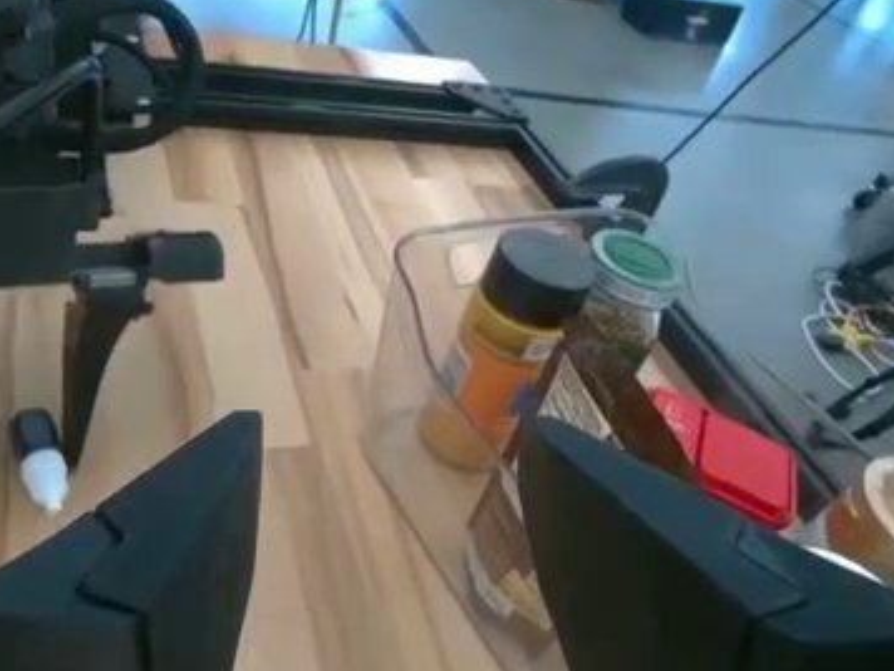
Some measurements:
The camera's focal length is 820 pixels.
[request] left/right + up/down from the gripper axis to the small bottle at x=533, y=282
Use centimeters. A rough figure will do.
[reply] Right by 7 centimeters; down by 5 centimeters
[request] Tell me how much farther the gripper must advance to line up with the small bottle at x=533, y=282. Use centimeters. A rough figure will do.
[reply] Approx. 22 centimeters
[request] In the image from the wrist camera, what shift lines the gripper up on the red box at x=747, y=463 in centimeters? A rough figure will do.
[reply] Right by 15 centimeters; down by 11 centimeters
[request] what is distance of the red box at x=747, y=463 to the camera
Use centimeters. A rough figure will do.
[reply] Approx. 32 centimeters
